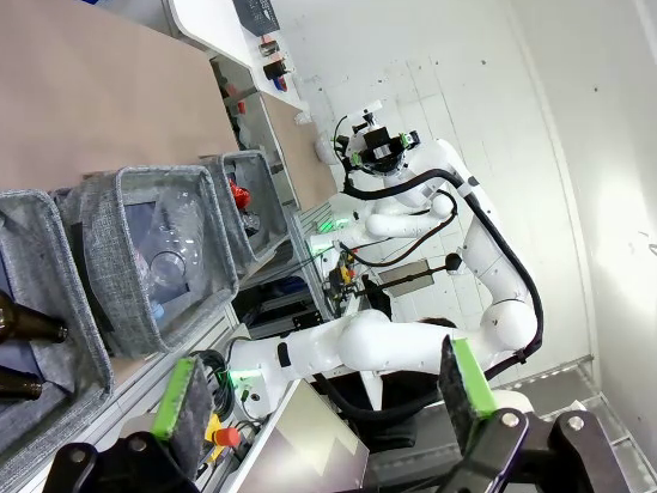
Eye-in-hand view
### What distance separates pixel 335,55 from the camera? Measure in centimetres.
335.1

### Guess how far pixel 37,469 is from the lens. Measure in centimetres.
25.5

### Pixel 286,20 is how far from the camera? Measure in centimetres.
332.0

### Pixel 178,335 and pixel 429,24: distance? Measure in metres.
3.413

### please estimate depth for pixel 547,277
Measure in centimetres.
348.4

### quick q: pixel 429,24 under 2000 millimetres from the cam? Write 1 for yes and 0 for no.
0

